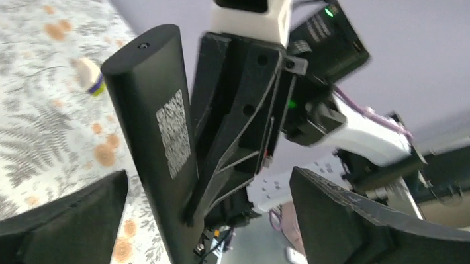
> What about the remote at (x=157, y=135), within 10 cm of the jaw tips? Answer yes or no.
Yes
